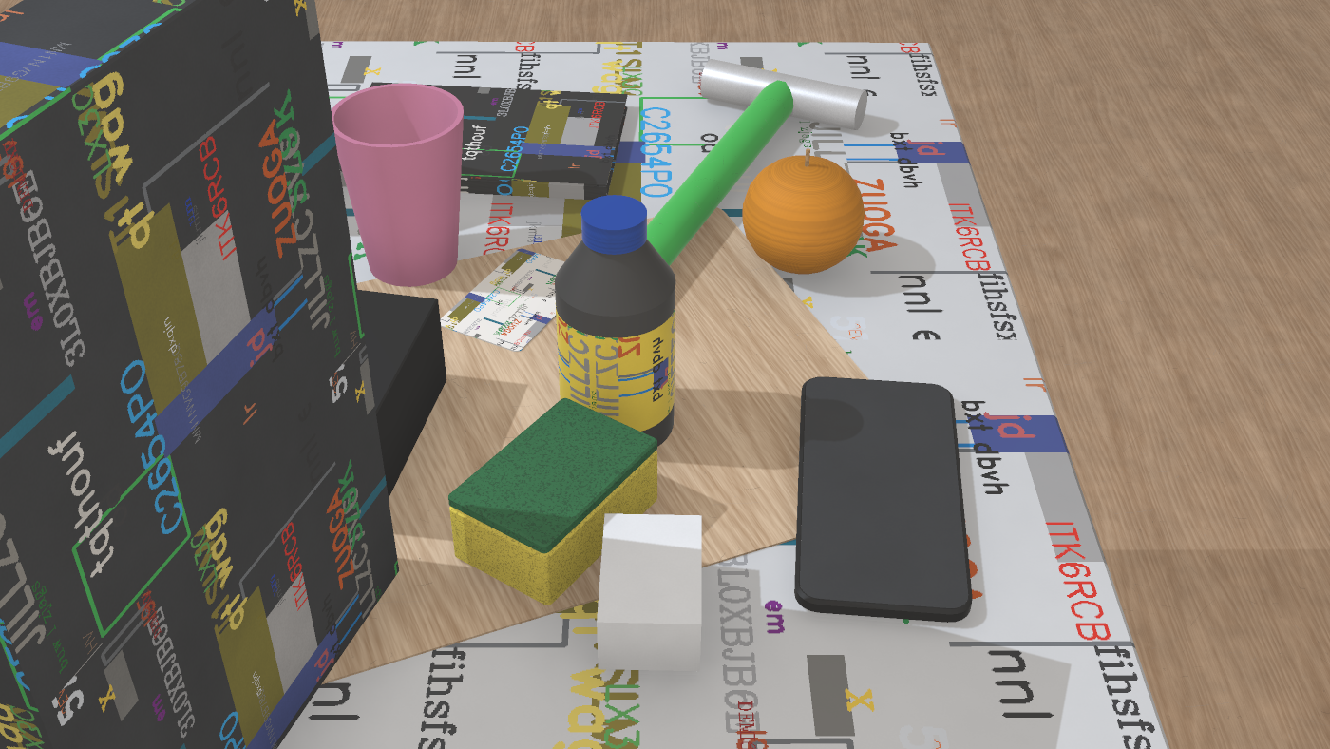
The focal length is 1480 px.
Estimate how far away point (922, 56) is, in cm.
107.5
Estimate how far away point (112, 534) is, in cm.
45.0
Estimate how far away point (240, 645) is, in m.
0.539
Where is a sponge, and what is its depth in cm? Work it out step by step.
Pixel: (552, 499)
Edge pixels: (480, 569), (625, 425)
Apparent size = √((625 − 480)² + (569 − 425)²) = 204 px
True size ≈ 9.3 cm
Distance from the camera = focal length × true size ÷ apparent size = 1480 × 9.3 ÷ 204 = 67.5 cm
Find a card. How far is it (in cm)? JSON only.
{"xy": [509, 302], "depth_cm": 82.5}
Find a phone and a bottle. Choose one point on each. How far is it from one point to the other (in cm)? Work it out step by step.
Phone: at (881, 502), depth ≈ 68.8 cm
Bottle: at (617, 319), depth ≈ 67.2 cm
Difference across the image ≈ 14.9 cm
Depth difference = 68.8 − 67.2 = 1.6 cm
Total distance = √(difference across the image² + depth difference²) = √(14.9² + 1.6²) = 15.0 cm
